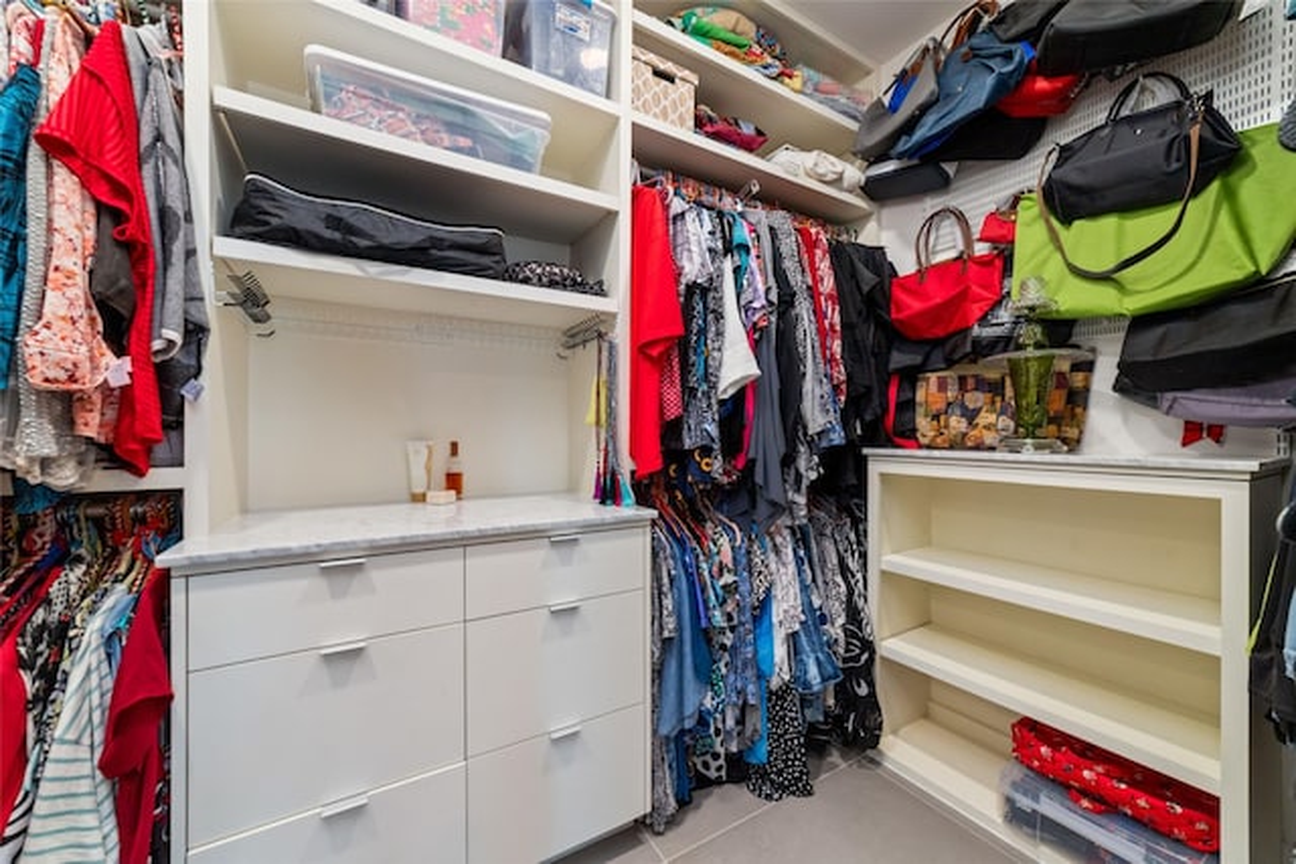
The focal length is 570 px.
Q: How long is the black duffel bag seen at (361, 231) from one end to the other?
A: 43.5cm
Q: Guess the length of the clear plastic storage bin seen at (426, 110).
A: 43.3cm
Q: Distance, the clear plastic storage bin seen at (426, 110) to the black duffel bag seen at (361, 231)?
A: 26.6cm
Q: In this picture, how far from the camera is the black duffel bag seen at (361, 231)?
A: 91.3cm
